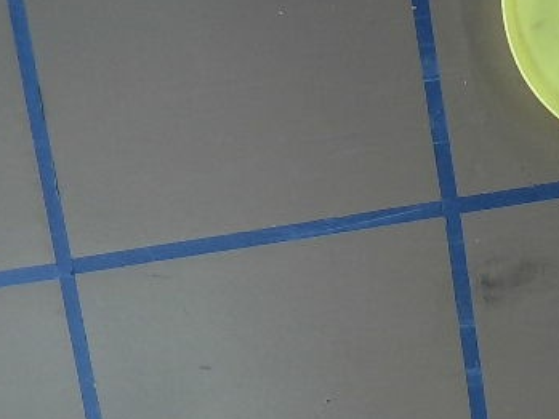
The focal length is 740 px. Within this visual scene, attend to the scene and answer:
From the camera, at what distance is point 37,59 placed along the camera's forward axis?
48.1cm

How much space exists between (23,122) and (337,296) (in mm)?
224

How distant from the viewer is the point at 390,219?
454 millimetres

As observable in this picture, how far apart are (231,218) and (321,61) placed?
0.111 meters

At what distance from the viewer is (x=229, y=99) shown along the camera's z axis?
0.466 metres

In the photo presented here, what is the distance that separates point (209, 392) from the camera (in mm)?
473

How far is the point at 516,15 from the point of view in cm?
43.5

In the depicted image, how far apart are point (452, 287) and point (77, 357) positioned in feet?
0.800

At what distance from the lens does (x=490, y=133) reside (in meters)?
0.445

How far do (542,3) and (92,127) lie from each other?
282 mm

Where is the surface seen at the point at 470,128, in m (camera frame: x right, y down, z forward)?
(0.115, -0.049, 0.447)

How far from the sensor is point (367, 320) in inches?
18.03

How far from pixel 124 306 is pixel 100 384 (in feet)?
0.178

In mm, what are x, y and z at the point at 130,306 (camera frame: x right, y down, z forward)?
(-94, 62, 478)

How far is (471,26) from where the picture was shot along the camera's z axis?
0.445 metres

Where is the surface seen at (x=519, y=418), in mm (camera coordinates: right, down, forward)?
(151, 131, 447)

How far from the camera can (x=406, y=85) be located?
45.1 centimetres

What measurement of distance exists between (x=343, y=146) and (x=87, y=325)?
19.9 cm
